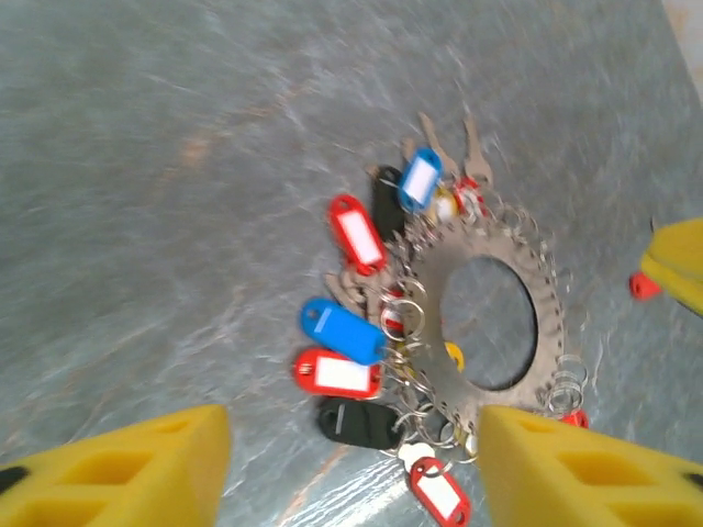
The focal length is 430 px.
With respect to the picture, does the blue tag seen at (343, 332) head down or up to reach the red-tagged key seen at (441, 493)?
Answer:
Down.
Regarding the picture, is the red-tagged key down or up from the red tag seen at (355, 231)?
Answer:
Down.
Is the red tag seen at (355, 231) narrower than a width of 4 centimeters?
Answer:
Yes.
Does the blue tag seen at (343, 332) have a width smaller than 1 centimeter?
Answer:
No.
